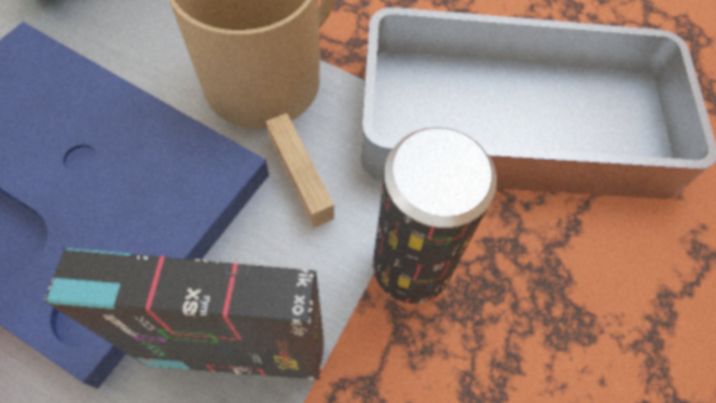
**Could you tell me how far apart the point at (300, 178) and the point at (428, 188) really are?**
14 cm

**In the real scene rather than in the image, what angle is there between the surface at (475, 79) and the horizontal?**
0°

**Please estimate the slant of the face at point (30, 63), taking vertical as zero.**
90°

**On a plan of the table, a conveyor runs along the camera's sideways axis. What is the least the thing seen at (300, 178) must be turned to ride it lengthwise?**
64°

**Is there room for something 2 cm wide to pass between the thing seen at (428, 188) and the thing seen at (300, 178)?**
yes

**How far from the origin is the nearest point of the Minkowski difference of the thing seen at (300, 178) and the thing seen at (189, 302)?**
7 cm

